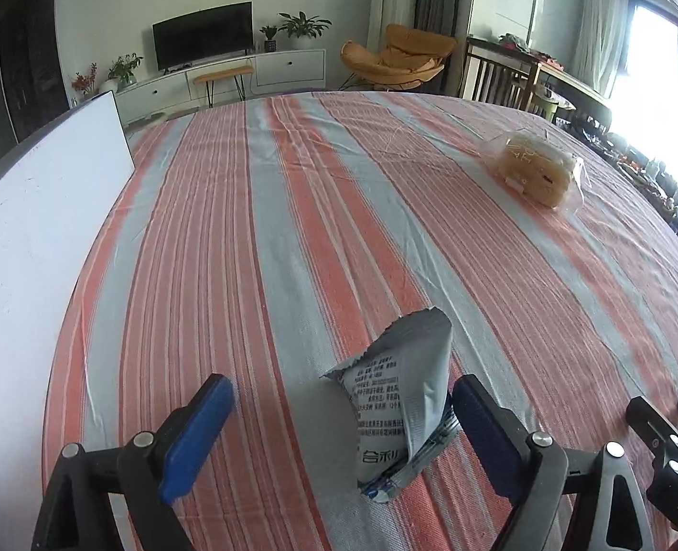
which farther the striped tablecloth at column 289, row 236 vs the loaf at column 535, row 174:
loaf
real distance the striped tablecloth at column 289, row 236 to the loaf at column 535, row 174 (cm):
21
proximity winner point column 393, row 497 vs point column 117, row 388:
point column 393, row 497
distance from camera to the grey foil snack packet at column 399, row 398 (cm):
8
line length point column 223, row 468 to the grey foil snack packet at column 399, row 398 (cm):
7
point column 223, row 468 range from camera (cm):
9
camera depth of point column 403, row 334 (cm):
10
